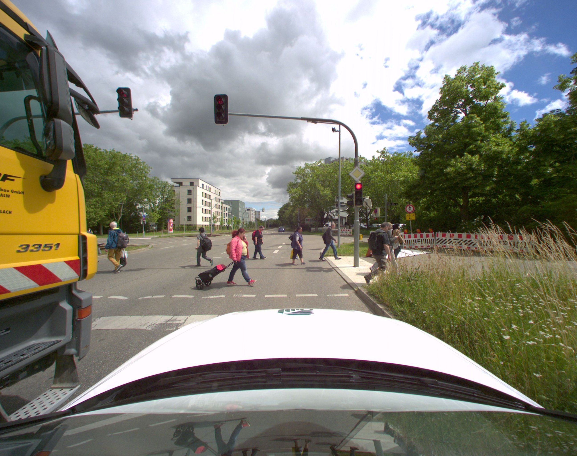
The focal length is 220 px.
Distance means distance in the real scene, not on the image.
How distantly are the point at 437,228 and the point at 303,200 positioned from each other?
31.7 metres

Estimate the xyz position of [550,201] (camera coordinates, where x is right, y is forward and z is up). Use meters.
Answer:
(13.74, 11.49, 1.30)

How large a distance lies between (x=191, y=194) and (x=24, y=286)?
7773 centimetres

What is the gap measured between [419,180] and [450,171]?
10.3ft

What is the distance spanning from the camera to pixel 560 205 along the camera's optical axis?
33.2 ft

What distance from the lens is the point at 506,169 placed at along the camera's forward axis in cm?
1228

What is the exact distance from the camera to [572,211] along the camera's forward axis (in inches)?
409

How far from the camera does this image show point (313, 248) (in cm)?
1515

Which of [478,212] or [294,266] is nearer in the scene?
[294,266]

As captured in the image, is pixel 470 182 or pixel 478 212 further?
pixel 478 212

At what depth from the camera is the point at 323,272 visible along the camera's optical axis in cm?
727

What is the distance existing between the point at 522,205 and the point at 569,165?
2.82m

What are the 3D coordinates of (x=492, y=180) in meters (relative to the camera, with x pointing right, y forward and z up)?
(11.80, 12.73, 2.70)

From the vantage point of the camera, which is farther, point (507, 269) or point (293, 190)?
point (293, 190)

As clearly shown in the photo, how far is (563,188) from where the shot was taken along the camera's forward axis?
11.3 metres

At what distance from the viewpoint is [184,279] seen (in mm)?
6518

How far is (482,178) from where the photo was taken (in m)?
12.1

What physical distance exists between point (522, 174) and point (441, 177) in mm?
3802

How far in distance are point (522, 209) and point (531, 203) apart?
19.4 inches

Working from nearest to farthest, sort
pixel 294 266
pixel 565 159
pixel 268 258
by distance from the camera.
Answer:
pixel 294 266 → pixel 268 258 → pixel 565 159

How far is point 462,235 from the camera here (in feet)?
42.9

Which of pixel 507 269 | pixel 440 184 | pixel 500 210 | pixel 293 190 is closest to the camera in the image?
pixel 507 269

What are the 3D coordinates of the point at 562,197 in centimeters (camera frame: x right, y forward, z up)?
(1288, 1029, 138)
